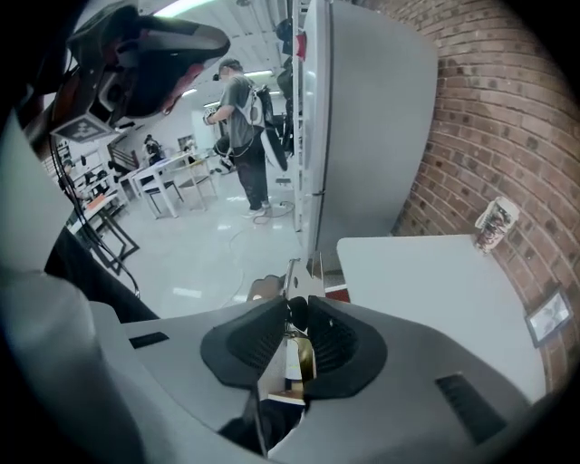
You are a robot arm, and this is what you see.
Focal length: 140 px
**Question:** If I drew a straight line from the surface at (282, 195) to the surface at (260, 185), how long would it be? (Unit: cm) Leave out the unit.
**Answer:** 62.1

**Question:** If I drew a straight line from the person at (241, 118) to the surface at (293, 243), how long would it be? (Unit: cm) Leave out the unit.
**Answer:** 120.9

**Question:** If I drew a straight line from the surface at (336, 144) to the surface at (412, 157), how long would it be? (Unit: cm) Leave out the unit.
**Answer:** 37.6

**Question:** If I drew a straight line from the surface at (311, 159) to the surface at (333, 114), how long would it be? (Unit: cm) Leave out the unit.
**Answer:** 20.1

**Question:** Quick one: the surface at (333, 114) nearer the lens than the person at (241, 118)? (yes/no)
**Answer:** Yes.

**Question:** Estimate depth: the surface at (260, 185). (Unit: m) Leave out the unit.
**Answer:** 1.420

